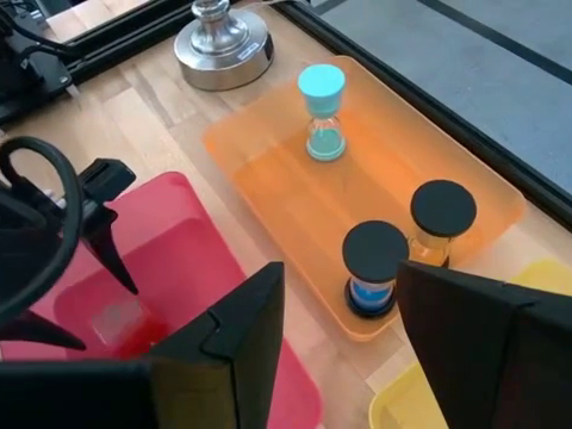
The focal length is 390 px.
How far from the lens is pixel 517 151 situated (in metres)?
1.336

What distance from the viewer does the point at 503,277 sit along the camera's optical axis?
13.39 inches

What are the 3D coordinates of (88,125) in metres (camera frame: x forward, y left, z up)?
(0.517, 0.255, 0.115)

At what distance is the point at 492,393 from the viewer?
6.0cm

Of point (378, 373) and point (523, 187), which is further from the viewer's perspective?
point (523, 187)

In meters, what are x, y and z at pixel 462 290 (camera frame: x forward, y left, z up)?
(0.072, -0.034, -0.015)

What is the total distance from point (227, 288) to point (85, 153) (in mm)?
269

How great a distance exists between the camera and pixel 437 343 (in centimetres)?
7.9

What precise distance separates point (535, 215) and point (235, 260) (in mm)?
301

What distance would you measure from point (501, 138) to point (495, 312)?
154.1cm

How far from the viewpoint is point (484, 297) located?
6.6 centimetres

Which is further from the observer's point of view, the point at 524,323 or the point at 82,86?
the point at 82,86

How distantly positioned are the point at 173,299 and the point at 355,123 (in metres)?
0.281

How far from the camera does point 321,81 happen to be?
0.361 m

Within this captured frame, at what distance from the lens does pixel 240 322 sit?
2.75 inches

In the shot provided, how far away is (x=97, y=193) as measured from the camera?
0.949ft

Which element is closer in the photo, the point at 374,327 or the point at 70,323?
the point at 374,327

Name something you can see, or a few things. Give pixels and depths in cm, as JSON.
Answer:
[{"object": "orange tray", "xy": [287, 179], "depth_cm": 43.0}]
